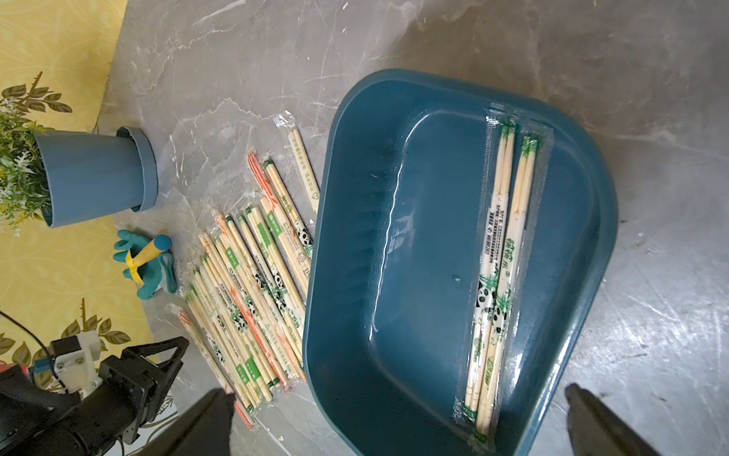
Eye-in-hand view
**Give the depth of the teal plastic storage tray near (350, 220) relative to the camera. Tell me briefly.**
Somewhere near 25.2 centimeters.

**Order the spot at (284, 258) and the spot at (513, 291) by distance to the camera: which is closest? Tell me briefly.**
The spot at (513, 291) is the nearer one.

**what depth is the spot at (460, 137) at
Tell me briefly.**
The spot at (460, 137) sits about 22.8 centimeters away.

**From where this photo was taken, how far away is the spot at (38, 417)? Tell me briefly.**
About 35.5 centimeters from the camera.

